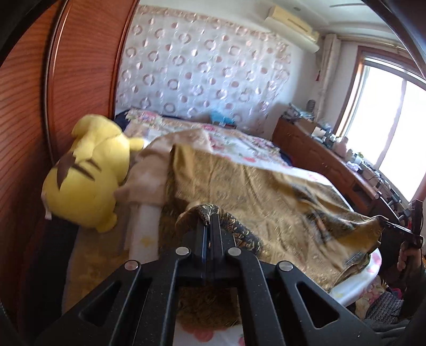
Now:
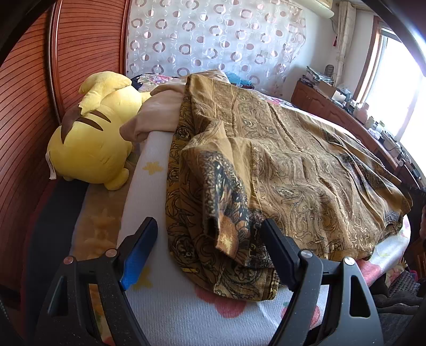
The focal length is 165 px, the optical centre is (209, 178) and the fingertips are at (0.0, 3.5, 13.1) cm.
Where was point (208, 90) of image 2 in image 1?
[189, 165]
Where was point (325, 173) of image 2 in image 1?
[286, 234]
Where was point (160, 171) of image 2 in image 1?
[152, 244]
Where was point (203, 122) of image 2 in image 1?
[183, 202]
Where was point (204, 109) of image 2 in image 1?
[185, 189]
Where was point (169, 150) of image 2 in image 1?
[158, 225]
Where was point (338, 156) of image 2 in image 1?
[302, 214]
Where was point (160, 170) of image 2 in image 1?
[152, 244]
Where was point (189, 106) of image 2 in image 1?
[173, 183]
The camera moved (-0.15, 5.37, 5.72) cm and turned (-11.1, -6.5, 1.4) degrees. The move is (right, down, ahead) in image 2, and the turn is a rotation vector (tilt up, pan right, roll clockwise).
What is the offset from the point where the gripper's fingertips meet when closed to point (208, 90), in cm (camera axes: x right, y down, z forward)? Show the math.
Match in image 1: (189, 165)
Lens distortion: too large to triangulate
Depth by eye ≈ 22.5 cm
Right of the camera ≈ -0.1 cm
Down from the camera ≈ -13.4 cm
From the fingertips = (right, down, depth) − fingertips = (-0.1, -13.4, 22.5) − (0.0, 3.5, 13.1) = (-0.1, -16.9, 9.4) cm
If I closed now, would that point be between the fingertips? no
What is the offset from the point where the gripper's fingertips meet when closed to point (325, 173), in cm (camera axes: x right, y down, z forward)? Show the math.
Match in image 1: (286, 234)
Lens distortion: too large to triangulate
Depth by eye ≈ 17.6 cm
Right of the camera ≈ 15.2 cm
Down from the camera ≈ -0.7 cm
From the fingertips = (right, down, depth) − fingertips = (15.2, -0.7, 17.6) − (0.0, 3.5, 13.1) = (15.2, -4.2, 4.5) cm
If I closed now, would that point be between the fingertips? no
